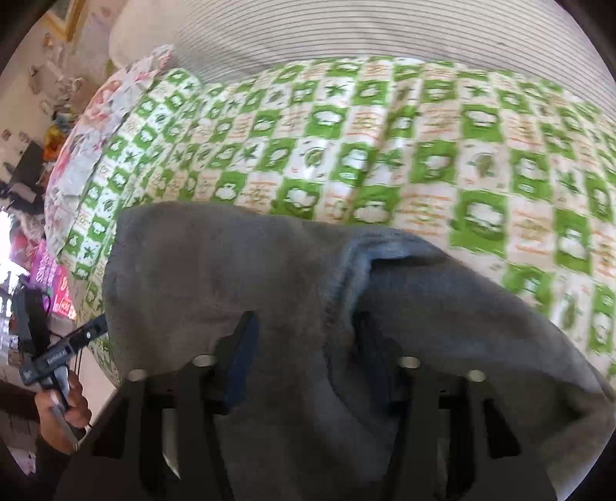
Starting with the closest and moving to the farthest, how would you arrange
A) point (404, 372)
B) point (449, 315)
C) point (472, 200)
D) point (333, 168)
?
point (404, 372)
point (449, 315)
point (472, 200)
point (333, 168)

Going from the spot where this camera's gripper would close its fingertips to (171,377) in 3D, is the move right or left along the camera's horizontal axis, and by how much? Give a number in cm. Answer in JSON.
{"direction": "left", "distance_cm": 5.0}

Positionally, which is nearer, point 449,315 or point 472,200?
point 449,315

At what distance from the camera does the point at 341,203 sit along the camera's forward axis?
0.630ft

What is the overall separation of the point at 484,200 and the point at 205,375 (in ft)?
0.60

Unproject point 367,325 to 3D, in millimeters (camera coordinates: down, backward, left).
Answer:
(31, -101, -28)

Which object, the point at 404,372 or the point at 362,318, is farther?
the point at 362,318

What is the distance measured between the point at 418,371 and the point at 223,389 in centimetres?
6.6

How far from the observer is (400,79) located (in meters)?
0.19

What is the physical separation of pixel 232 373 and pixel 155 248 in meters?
0.16

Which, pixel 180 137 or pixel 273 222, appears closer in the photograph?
pixel 273 222

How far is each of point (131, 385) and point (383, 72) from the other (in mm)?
336

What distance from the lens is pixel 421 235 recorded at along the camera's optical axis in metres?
0.14

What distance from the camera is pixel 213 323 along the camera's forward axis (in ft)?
0.46

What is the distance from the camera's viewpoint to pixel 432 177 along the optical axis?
0.15 metres

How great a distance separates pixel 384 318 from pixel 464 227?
82 mm

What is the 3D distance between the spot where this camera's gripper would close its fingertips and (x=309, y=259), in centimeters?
3.4

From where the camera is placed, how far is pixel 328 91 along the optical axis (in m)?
0.22

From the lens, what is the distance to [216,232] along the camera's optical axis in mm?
169

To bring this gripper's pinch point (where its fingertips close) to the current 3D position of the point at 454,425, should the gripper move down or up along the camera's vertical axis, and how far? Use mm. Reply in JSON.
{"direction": "down", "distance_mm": 21}

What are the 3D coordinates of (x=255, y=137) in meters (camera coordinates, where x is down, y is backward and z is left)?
(-0.134, -0.243, 0.057)

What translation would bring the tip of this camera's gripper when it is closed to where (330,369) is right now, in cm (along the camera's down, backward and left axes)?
(1.8, 2.5, -1.1)

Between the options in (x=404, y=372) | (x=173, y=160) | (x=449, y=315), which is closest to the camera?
(x=404, y=372)

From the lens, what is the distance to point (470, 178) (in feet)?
0.44

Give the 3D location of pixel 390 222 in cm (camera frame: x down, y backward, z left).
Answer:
(-2.4, -16.4, -6.2)

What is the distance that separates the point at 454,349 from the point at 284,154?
0.21 m

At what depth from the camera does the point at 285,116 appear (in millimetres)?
234
